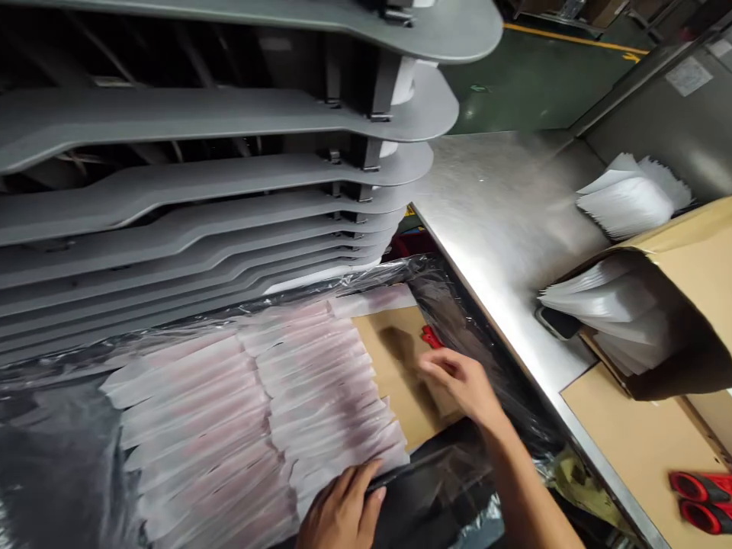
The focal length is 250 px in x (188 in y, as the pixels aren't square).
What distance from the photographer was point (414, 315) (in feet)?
2.016

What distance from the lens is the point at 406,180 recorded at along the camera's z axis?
0.179m

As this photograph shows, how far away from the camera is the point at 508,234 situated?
38.0cm

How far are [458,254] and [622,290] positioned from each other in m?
0.226

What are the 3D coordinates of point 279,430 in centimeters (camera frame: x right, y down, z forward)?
(-14.6, 36.7, 49.3)

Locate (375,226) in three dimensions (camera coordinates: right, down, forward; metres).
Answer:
(0.012, -0.067, 0.268)

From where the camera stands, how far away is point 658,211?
0.338 m

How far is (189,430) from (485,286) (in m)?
0.586

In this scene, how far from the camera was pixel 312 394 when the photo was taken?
51.2 centimetres

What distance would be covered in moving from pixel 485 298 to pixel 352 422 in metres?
0.408

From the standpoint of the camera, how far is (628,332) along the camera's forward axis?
0.253 m

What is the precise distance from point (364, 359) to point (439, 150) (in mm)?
577

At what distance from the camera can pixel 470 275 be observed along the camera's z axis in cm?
35.3

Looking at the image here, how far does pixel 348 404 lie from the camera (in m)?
0.509

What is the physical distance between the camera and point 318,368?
1.753 feet

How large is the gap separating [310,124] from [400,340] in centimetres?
57.2

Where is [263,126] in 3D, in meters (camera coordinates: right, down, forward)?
(-0.048, -0.096, 0.136)
